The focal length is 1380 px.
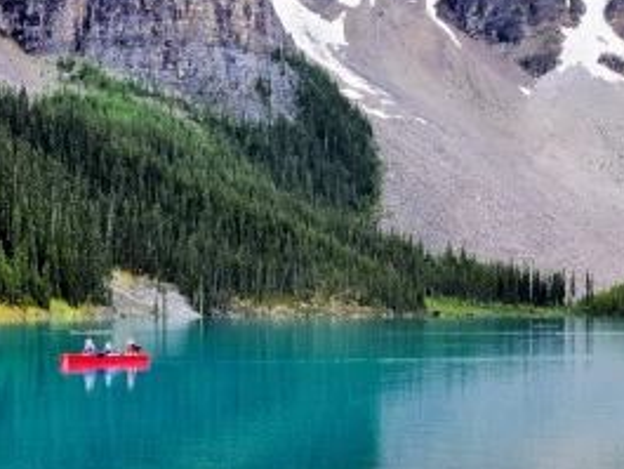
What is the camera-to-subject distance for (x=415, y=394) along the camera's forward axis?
66.2m

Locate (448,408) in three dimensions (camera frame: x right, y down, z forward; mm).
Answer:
(5758, 7422, 59952)

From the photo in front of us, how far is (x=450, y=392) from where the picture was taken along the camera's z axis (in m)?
68.4

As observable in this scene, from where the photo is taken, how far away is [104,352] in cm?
7848

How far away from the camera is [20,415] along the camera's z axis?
171ft

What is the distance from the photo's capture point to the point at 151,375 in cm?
7509

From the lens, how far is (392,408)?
58950mm

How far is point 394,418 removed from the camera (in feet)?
181

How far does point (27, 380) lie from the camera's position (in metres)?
67.5

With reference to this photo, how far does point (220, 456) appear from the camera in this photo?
4301 cm
